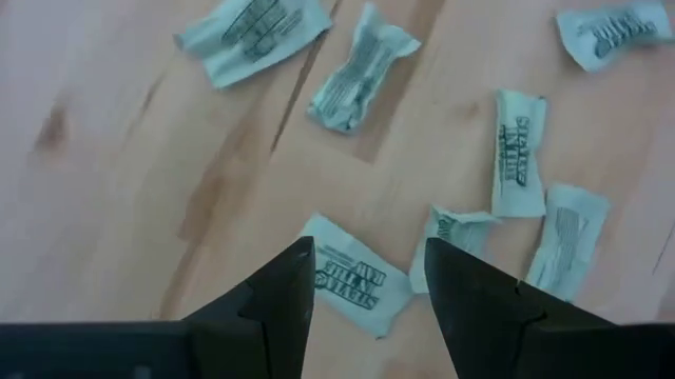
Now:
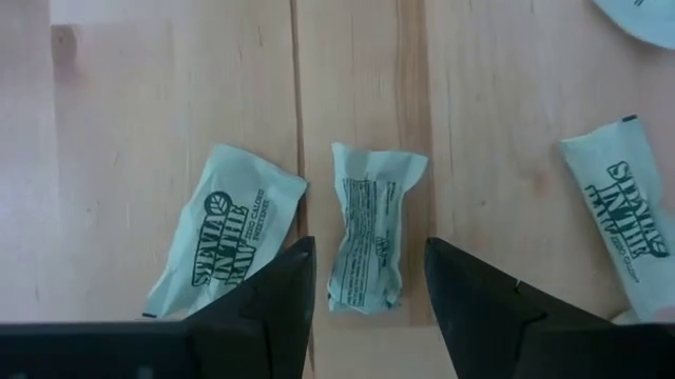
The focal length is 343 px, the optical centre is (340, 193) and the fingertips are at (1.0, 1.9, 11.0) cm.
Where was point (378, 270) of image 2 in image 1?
[353, 98]
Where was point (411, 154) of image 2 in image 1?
[411, 37]
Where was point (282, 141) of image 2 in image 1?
out of view
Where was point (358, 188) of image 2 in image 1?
[369, 38]
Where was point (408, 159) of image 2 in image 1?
[407, 40]
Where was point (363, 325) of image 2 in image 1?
[320, 139]
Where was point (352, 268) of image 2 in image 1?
[338, 88]
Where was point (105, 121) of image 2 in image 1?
out of view
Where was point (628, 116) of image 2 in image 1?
[542, 96]
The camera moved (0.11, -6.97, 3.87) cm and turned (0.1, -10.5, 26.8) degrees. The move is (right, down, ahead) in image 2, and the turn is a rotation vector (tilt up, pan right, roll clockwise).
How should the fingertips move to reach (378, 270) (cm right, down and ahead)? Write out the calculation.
Same point in image 1: (353, 98)
Lens distortion: small
With the camera's turn undone = (353, 98) rotated by (-0.1, 10.5, -26.8) degrees = (370, 87)
Disparity in y = 87 - 270 = -183 px
Pixels from centre = 87 - 193 = -106 px
Depth = (focal length × move down - pixels from centre × move ahead) / disparity = (343 × (-6.97) - (-106) × 3.87) / (-183) = (-2390.71 - (-410.22)) / (-183) = -1980.49 / (-183) = 10.8 cm
Right of the camera = (x - centre x) × depth / focal length = (378 - 340) × 10.8 / 343 = 1.2 cm
Down from the camera = (y - centre y) × depth / focal length = (270 - 193) × 10.8 / 343 = 2.4 cm
From the fingertips = (right, down, depth) - fingertips = (1.2, 2.4, 10.8) - (1.0, 1.9, 11.0) = (0.2, 0.5, -0.2) cm
Would the fingertips close on that exact spot? yes
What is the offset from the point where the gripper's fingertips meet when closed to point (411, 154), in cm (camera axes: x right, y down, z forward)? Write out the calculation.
Same point in image 1: (411, 37)
Lens distortion: small
With the camera's turn undone = (411, 37) rotated by (-0.1, 10.5, -26.8) degrees = (394, 2)
Disparity in y = 2 - 154 = -152 px
Pixels from centre = 2 - 193 = -191 px
Depth = (focal length × move down - pixels from centre × move ahead) / disparity = (343 × (-6.97) - (-191) × 3.87) / (-152) = (-2390.71 - (-739.17)) / (-152) = -1651.54 / (-152) = 10.9 cm
Right of the camera = (x - centre x) × depth / focal length = (411 - 340) × 10.9 / 343 = 2.3 cm
Down from the camera = (y - centre y) × depth / focal length = (154 - 193) × 10.9 / 343 = -1.2 cm
From the fingertips = (right, down, depth) - fingertips = (2.3, -1.2, 10.9) - (1.0, 1.9, 11.0) = (1.3, -3.1, -0.1) cm
Would the fingertips close on that exact spot? no
